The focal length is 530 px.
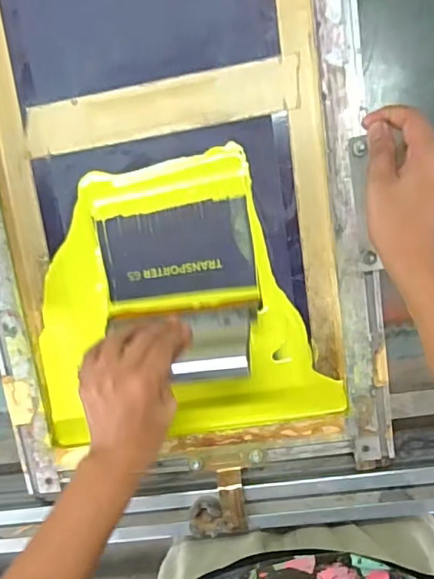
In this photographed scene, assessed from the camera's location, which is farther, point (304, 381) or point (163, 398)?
point (304, 381)

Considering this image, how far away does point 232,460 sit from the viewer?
540 millimetres

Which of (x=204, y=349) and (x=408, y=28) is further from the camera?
(x=408, y=28)

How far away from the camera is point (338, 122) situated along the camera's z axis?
1.735ft

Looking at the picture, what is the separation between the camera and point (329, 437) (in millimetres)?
531

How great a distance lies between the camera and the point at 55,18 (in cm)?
58.3

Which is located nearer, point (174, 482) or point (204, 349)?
point (204, 349)

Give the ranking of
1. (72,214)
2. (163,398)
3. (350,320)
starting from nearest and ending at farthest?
(163,398) < (350,320) < (72,214)

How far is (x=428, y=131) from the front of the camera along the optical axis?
0.458m

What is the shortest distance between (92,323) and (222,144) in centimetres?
22.3

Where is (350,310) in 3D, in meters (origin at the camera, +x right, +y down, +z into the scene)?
(0.132, 0.027, 0.528)

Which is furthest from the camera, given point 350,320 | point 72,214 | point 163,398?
point 72,214

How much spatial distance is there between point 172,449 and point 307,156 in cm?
32.6

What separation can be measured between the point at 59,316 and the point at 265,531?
1.091 feet

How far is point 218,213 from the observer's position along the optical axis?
569 mm

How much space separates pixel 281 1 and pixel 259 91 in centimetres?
7.7

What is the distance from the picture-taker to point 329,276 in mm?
553

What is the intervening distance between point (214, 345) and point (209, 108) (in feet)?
0.761

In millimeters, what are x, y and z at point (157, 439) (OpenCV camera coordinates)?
(-54, 138, 464)

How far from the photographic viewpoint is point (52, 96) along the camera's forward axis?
587 millimetres

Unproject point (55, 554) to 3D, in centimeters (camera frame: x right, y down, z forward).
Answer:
(-12.7, 20.9, 38.5)

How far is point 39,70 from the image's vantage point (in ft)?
1.929

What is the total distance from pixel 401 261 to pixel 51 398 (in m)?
0.387
